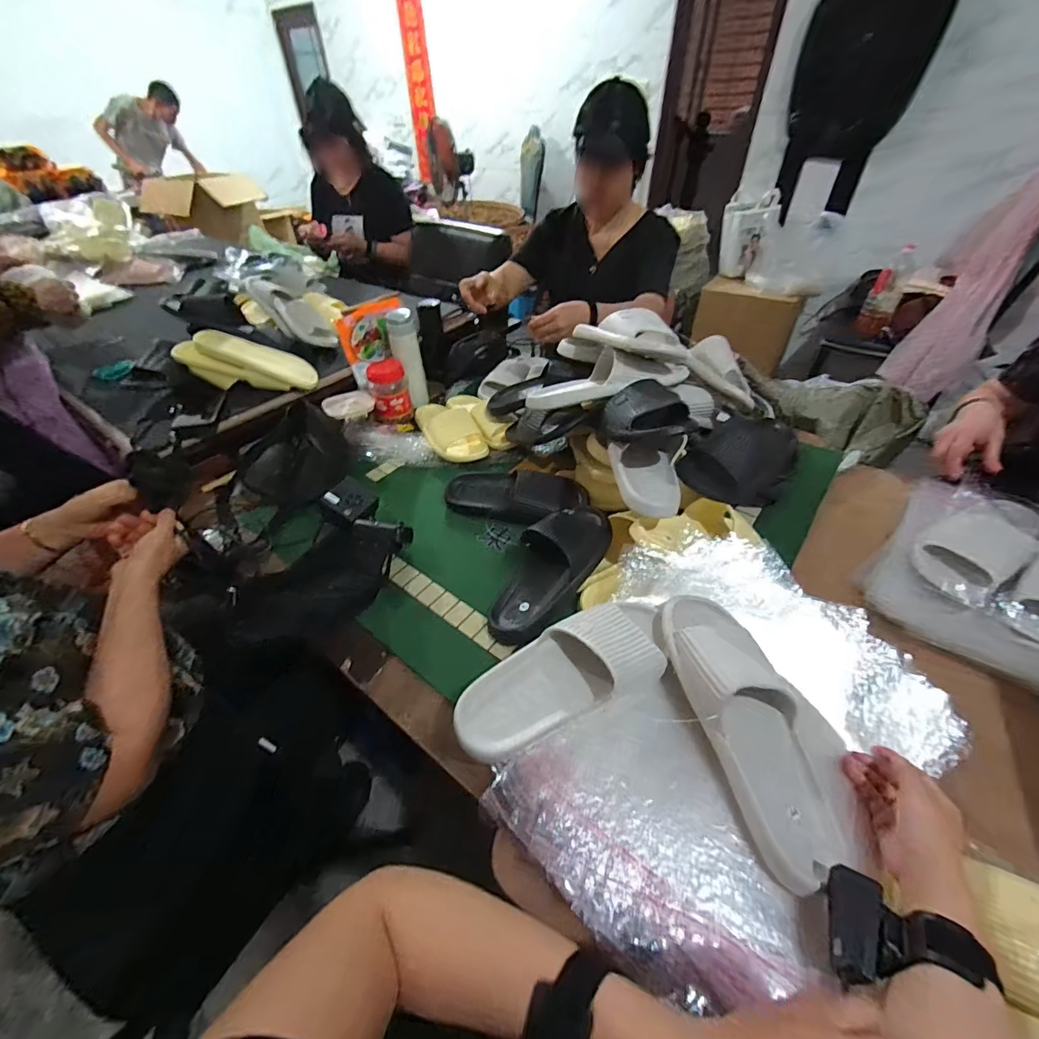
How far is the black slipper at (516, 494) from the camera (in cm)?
80.4
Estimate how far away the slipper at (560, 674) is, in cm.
50.1
